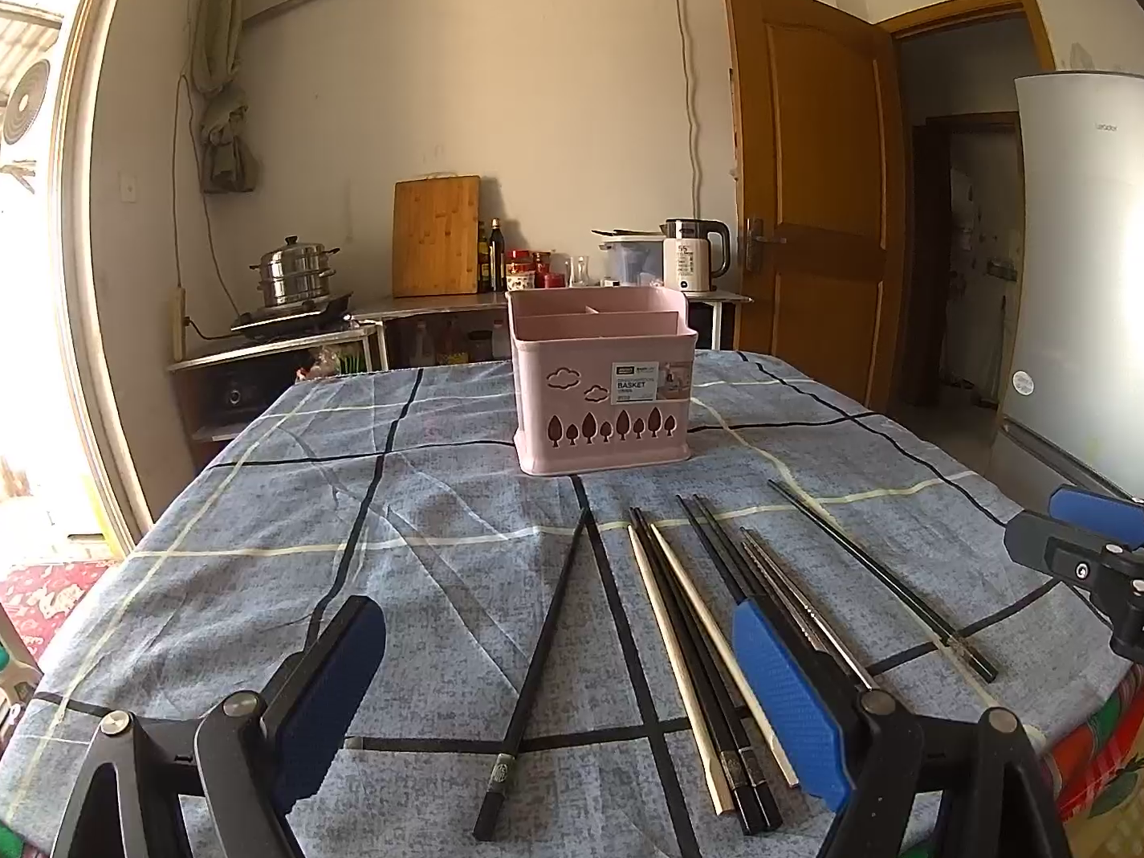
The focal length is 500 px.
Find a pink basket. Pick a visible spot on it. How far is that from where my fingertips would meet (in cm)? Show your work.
Where the fingertips would meet: pixel (560, 594), depth ≈ 13.1 cm
Pink basket: pixel (600, 357), depth ≈ 36.9 cm
Ahead = object depth − fingertip depth = 36.9 − 13.1 = 23.8 cm
Right of the fingertips ≈ 3.0 cm
Down from the fingertips ≈ -11.7 cm
Total distance = √(ahead² + right² + down²) = √(23.8² + 3.0² + (-11.7)²) = 26.7 cm
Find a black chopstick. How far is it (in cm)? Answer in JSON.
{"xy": [506, 760], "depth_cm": 17.0}
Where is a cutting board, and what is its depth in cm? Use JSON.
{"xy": [435, 212], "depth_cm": 153.0}
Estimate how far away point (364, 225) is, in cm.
155.1
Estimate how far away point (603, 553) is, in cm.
29.9
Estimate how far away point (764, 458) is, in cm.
39.5
